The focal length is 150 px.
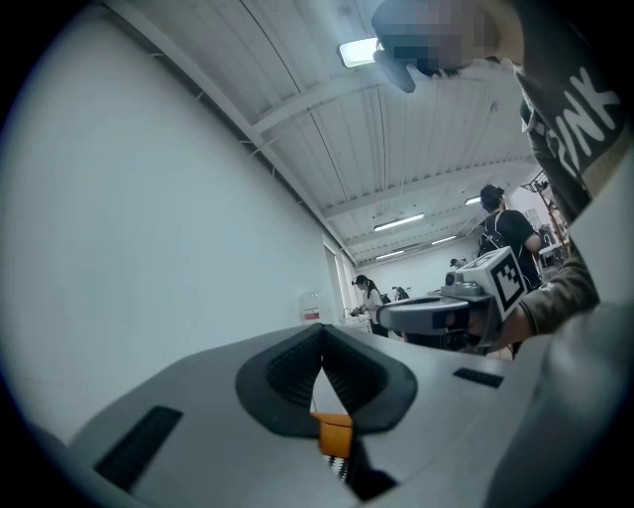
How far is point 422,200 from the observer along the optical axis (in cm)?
288.4

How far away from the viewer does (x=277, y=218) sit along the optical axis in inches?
59.05

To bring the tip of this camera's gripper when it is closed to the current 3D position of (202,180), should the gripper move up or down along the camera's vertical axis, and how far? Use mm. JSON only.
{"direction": "up", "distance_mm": 497}

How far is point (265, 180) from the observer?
1.44 m

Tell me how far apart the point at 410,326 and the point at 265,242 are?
1.20 m

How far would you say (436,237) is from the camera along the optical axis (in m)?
4.53

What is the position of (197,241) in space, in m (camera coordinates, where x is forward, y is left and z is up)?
(0.642, 0.621, 0.061)

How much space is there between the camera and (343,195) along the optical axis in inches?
95.76

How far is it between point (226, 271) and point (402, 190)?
2783mm

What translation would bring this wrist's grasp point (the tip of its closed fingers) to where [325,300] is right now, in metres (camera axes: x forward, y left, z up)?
(1.263, -0.054, -0.388)

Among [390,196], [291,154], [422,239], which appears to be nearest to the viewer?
[291,154]

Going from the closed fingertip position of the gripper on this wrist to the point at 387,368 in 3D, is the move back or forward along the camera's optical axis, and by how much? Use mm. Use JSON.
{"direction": "back", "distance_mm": 55}

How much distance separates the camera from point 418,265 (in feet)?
16.86

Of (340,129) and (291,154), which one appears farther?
(291,154)

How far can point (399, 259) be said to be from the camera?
542.8cm

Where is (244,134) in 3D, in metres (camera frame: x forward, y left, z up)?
(1.119, 0.715, 1.141)

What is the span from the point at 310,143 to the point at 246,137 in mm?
686

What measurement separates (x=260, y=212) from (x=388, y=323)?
1290 millimetres

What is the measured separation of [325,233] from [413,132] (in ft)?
7.98

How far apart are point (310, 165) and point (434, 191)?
2711 mm

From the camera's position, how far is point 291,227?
1.76m

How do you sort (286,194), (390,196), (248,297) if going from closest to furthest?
(248,297)
(286,194)
(390,196)

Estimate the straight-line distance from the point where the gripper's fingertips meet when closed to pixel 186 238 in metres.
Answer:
0.82

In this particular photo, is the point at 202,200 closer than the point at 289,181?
Yes

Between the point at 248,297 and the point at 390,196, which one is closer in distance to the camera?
the point at 248,297

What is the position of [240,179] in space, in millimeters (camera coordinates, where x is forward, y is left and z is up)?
(1056, 637, 603)

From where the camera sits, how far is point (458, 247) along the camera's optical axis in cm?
455.5
